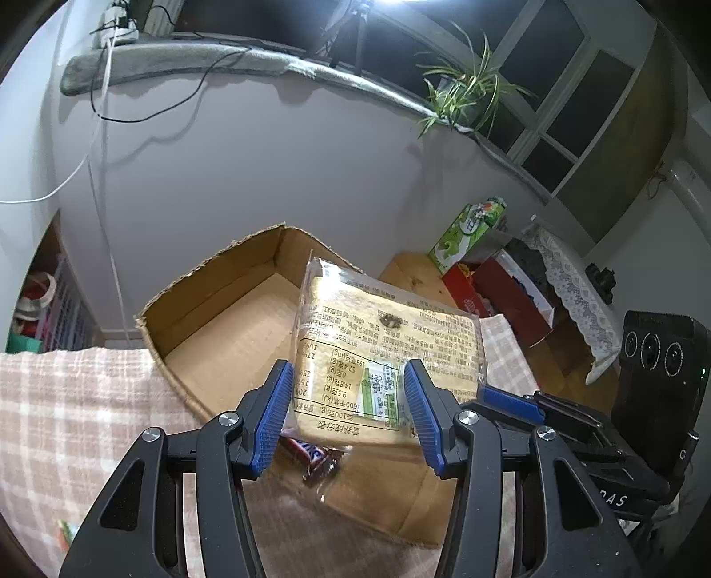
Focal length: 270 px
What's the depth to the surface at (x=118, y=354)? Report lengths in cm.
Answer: About 16 cm
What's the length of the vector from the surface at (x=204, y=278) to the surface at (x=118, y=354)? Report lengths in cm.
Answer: About 11 cm
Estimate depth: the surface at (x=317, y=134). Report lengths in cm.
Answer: About 47 cm
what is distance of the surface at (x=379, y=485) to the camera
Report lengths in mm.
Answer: About 187 mm
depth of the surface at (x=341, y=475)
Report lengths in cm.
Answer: About 18 cm
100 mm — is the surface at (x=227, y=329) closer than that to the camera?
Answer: Nope
